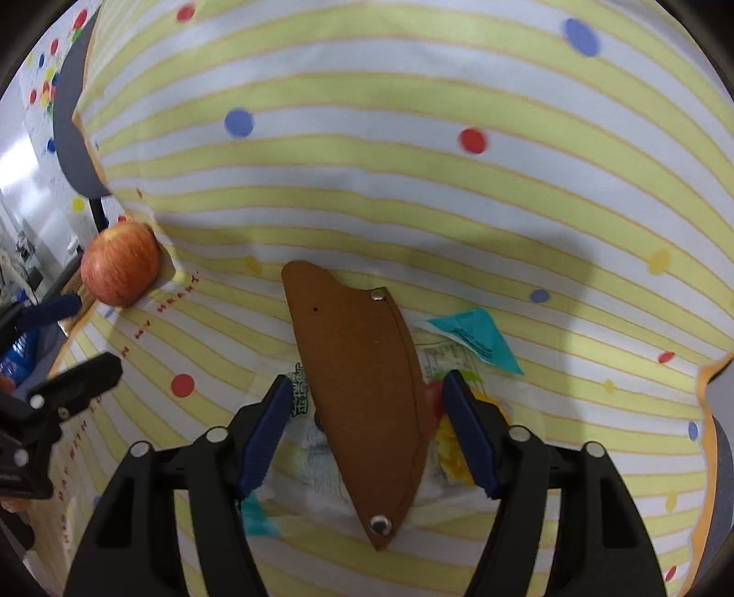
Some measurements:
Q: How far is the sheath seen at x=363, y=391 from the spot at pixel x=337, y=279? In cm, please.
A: 7.1
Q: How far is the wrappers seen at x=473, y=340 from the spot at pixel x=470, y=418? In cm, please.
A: 6.0
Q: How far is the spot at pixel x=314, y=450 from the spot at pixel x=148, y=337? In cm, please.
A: 15.0
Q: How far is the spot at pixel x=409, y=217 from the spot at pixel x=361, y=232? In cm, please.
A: 2.7
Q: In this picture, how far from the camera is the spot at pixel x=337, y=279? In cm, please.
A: 16.0
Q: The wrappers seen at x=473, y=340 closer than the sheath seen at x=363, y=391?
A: no
